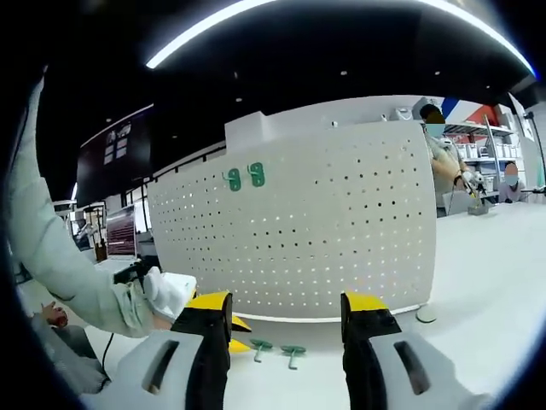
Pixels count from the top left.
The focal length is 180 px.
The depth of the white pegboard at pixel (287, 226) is 32.2 cm.
